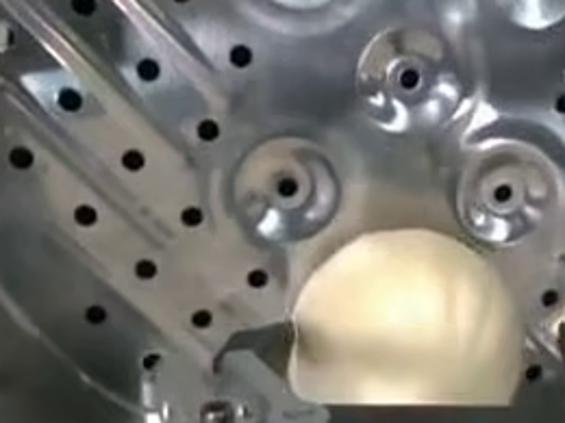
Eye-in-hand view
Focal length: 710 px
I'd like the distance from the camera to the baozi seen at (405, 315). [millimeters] 228 millimeters
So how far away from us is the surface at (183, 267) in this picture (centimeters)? 23.4 centimeters
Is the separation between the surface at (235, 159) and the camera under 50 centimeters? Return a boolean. True
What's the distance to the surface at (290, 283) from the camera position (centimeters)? 23.7 centimeters
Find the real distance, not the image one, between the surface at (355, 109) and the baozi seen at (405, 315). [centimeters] 6.8 centimeters
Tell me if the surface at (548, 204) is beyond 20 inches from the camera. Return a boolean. False
